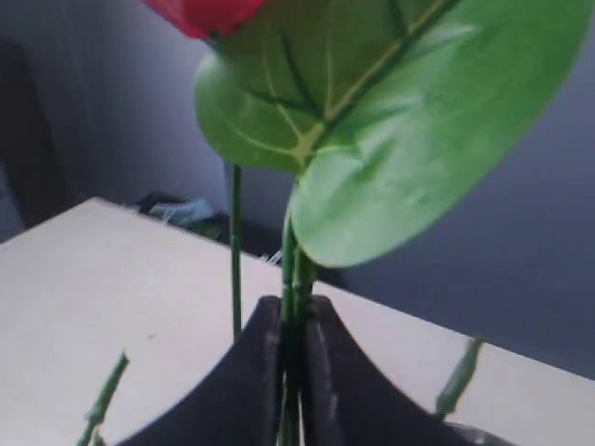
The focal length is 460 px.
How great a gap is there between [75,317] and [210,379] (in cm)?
65.7

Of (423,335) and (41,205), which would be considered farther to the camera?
(41,205)

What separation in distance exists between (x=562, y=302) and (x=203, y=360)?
57.5 centimetres

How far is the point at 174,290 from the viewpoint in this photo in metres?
0.694

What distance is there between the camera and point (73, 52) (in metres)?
1.433

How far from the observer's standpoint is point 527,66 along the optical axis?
0.077 meters

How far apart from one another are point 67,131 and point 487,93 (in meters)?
1.850

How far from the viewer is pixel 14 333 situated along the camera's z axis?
0.637 metres

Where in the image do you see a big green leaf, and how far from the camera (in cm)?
[410,121], 8.3 cm

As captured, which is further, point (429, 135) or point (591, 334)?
point (591, 334)

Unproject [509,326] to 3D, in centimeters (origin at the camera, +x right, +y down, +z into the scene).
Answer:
(37.9, 18.4, 84.6)

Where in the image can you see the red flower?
[199,12]

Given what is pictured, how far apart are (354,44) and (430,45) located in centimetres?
1.4

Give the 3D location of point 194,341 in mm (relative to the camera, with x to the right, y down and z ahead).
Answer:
(-132, 151, 604)

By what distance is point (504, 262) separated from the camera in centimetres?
79.4

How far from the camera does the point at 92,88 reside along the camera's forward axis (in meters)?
1.457

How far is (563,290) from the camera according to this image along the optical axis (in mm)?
753

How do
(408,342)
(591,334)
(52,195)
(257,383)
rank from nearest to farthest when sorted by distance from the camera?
1. (257,383)
2. (408,342)
3. (591,334)
4. (52,195)

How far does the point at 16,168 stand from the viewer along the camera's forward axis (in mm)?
1737
